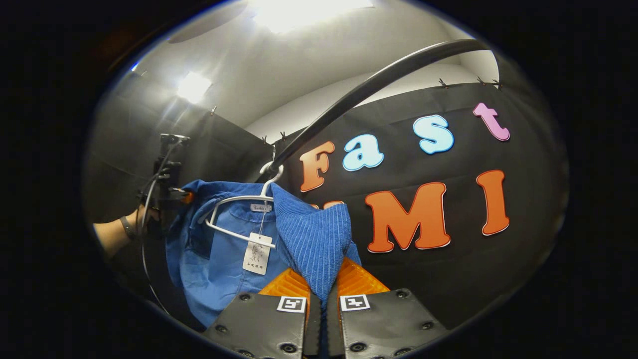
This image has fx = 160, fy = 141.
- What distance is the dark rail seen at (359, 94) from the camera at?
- 0.14 m
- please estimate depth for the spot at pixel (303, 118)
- 1.71 m
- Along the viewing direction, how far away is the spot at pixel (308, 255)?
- 0.11 m
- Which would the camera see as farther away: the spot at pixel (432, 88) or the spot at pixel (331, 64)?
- the spot at pixel (331, 64)
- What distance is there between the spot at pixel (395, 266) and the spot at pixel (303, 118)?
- 1.80 m
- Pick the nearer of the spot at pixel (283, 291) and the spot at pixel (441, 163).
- the spot at pixel (283, 291)
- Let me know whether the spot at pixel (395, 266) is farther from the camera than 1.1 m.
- no
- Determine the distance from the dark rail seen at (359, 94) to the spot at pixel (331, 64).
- 2.10 m
